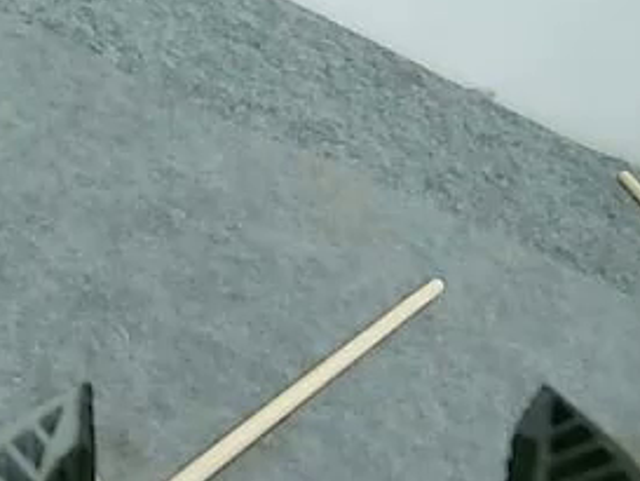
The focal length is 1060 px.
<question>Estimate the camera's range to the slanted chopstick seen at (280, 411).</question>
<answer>26.0 centimetres</answer>
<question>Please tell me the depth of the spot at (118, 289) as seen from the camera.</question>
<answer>25.0 centimetres</answer>
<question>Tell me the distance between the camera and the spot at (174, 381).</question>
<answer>24.4 centimetres</answer>
